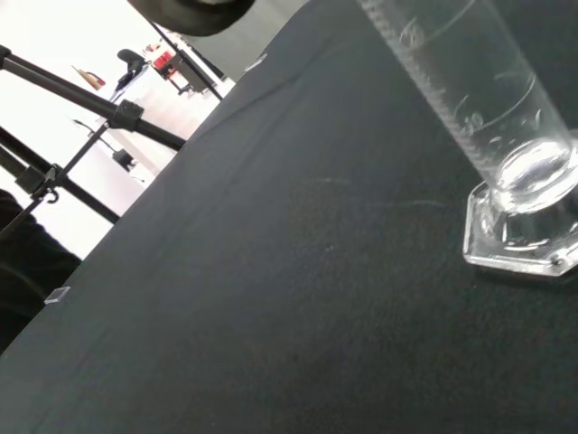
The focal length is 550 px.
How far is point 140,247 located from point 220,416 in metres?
0.302

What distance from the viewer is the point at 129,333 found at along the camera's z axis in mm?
362

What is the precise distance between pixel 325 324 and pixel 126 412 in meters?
0.130

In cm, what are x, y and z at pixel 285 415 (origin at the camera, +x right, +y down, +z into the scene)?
(-0.2, 7.0, 19.7)

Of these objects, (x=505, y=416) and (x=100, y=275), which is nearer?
(x=505, y=416)

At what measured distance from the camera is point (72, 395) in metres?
0.351

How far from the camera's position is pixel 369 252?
9.23 inches

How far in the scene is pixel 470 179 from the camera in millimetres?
223

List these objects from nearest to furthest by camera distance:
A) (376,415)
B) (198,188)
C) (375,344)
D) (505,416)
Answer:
(505,416) < (376,415) < (375,344) < (198,188)

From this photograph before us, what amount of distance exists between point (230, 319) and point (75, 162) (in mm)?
598

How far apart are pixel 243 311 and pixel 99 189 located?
8.965 ft

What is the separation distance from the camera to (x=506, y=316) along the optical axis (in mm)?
162

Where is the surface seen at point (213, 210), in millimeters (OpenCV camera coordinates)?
(-61, -6, 430)

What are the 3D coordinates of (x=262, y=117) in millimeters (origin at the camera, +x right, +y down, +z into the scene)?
(-29, -100, 544)

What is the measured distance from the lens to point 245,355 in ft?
0.801

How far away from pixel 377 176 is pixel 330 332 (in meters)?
0.098

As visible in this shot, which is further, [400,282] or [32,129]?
[32,129]

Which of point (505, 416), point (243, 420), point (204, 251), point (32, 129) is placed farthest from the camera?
point (32, 129)

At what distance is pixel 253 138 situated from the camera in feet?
1.665

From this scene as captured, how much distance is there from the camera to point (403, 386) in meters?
0.170

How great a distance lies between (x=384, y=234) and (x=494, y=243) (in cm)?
5.9

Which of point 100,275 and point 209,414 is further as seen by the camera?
point 100,275

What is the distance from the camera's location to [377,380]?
178mm
